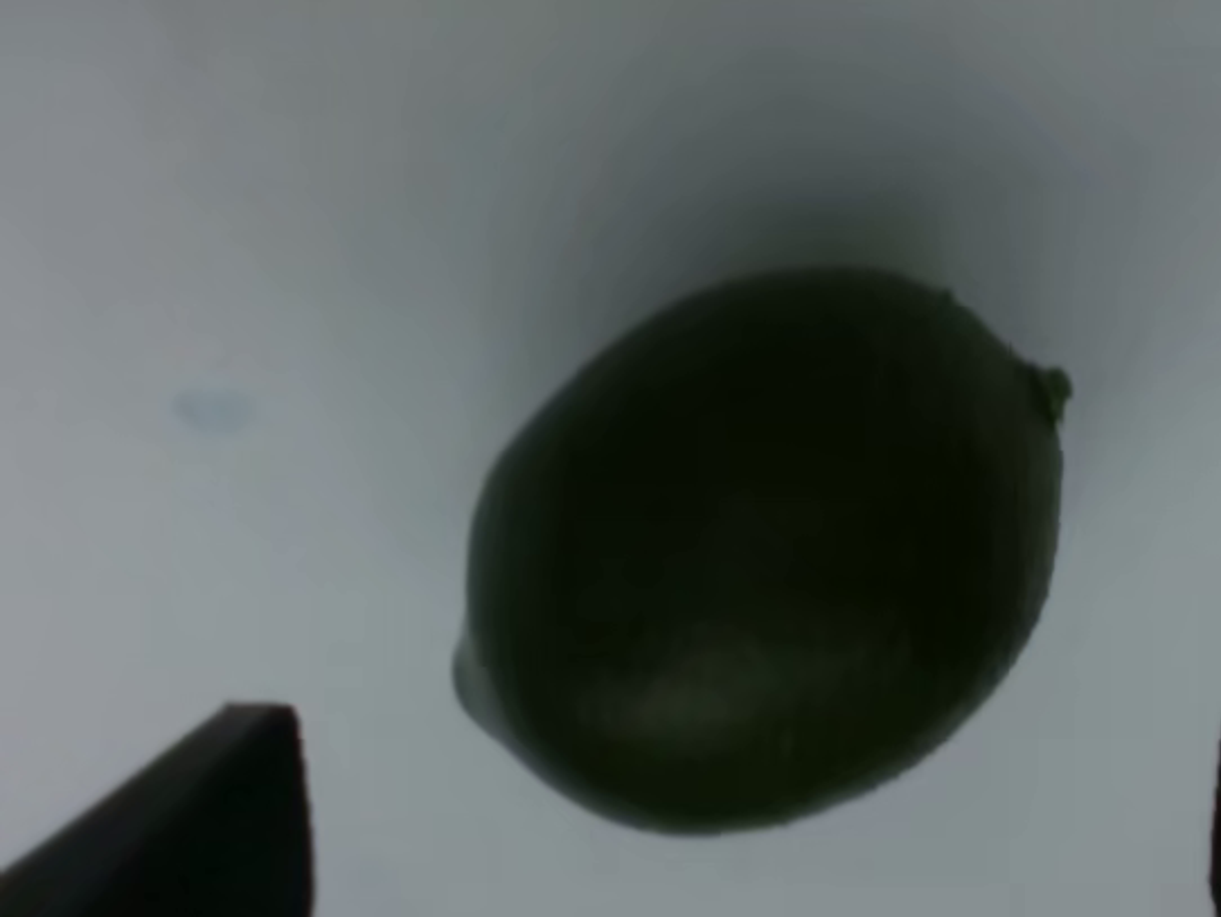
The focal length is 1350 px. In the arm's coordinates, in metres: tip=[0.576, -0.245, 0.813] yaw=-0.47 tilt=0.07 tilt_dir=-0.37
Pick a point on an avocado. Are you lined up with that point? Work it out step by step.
Avocado: at (764, 544)
Where the gripper would land: (746, 642)
Gap right in the image ≈ 0.002 m
Gap up in the image ≈ 0.009 m
Image right, in the arm's axes = (cos(yaw), sin(yaw)) = (cos(-0.47), sin(-0.47)) = (0.892, -0.453)
Image up, in the arm's axes = (-sin(yaw), cos(yaw)) = (0.453, 0.892)
Move = gap right × image right + gap up × image up = 0.002 × (0.892, -0.453) + 0.009 × (0.453, 0.892) = (0.006, 0.007) m
Target = tip + move = (0.576, -0.245) + (0.006, 0.007) = (0.582, -0.238) m
Length of the move = √(0.006² + 0.007²) = 0.009 m
Lined up (within 0.02 m)? 0.009 < 0.02, so yes
